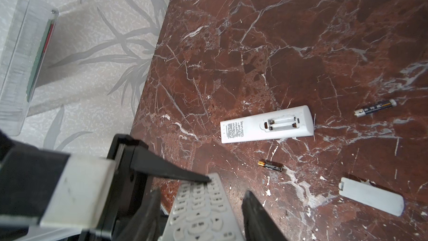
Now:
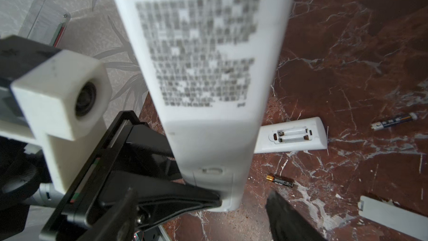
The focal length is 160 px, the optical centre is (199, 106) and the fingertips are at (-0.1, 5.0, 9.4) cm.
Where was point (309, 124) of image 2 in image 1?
[297, 112]
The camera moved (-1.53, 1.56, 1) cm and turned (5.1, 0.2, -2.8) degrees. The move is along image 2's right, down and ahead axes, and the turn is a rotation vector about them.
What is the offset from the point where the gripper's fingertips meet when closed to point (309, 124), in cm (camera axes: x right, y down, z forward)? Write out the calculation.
Same point in image 1: (297, 112)
Lens distortion: small
Corrected for the turn = (297, 112) rotated by (-5.1, -0.2, 2.8) degrees = (296, 131)
Disparity in x = 296 - 309 = -13 px
Pixels from centre = 296 - 199 = 97 px
Depth = (focal length * move right - pixels from centre * move ahead) / disparity = (160 * (-1.53) - 97 * 1) / (-13) = (-244.8 - 97) / (-13) = -341.8 / (-13) = 26.3 cm
Right of the camera: about 18.2 cm
Down from the camera: about 2.8 cm
Offset = (right, down, depth) - fingertips = (18.2, 2.8, 26.3) - (-0.1, 5.0, 9.4) = (18.3, -2.2, 16.9) cm
Between the fingers? no
